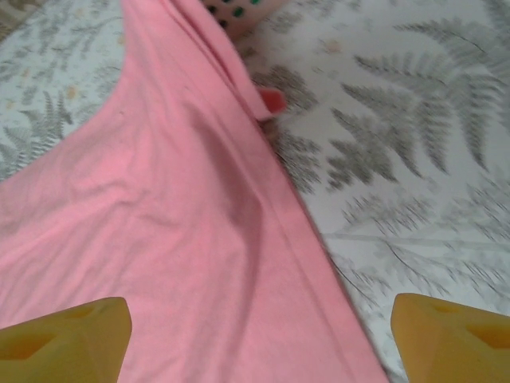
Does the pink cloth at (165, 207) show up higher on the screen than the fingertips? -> yes
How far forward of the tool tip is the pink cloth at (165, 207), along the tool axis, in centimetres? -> 14.6 cm
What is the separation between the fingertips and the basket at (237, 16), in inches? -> 8.1 in
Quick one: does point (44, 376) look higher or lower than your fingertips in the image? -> lower
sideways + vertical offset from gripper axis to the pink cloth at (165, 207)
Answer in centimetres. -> 7.2 cm to the left, 4.3 cm down
